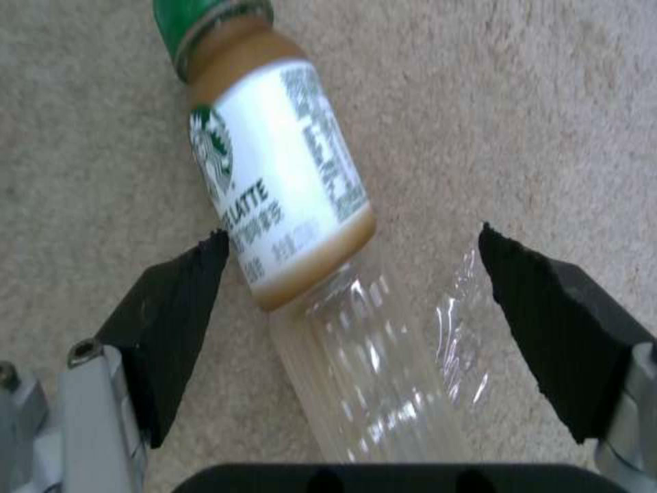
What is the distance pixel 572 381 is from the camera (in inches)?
3.51

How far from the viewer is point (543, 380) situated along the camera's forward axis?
10.0 cm

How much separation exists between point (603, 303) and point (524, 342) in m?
0.026

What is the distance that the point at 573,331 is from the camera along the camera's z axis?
0.291ft

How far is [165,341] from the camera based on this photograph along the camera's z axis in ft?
0.284

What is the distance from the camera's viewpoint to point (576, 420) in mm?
88

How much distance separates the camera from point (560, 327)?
9.3 cm

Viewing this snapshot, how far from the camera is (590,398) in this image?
8.4 cm

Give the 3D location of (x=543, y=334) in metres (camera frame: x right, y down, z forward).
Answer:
(0.063, 0.021, 0.100)

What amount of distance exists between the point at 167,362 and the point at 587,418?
0.107 meters

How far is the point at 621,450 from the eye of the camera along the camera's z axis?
7.5 cm

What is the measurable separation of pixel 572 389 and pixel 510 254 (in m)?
0.038

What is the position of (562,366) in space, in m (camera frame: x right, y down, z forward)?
(0.064, 0.026, 0.092)
